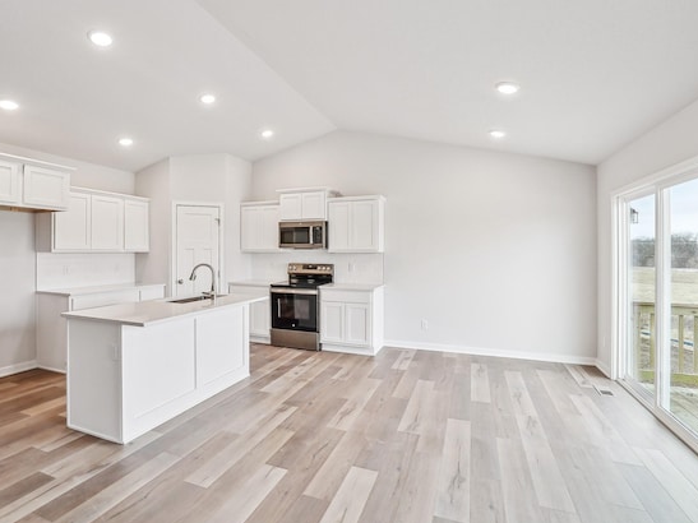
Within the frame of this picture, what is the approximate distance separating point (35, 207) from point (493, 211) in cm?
527

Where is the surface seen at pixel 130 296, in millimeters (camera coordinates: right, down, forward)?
(-2799, 449, 4641)

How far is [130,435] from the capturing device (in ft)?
8.62

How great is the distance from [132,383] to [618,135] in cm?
454

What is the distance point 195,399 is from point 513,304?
3912mm

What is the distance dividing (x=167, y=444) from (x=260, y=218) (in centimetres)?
378

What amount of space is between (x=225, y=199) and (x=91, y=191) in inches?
68.5

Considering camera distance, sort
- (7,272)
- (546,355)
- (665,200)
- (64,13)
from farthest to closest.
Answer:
1. (546,355)
2. (7,272)
3. (665,200)
4. (64,13)

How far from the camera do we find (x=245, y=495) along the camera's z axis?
208 cm

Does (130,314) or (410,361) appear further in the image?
(410,361)

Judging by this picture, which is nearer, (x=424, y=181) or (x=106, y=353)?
(x=106, y=353)

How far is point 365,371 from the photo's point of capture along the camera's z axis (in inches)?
170

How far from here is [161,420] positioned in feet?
9.46

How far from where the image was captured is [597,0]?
1800 mm

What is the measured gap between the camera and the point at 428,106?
3.81 meters

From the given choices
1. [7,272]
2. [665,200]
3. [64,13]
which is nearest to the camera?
[64,13]

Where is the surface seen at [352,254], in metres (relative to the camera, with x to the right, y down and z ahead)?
(0.04, -0.11, 5.60)

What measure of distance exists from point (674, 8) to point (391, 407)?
3.09 m

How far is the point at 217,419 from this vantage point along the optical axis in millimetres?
3009

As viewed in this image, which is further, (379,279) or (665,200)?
(379,279)

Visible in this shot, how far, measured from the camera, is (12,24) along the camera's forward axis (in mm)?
2461

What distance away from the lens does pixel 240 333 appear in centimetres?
389

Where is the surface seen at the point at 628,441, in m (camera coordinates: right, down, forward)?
(2.00, 1.30, 2.83)
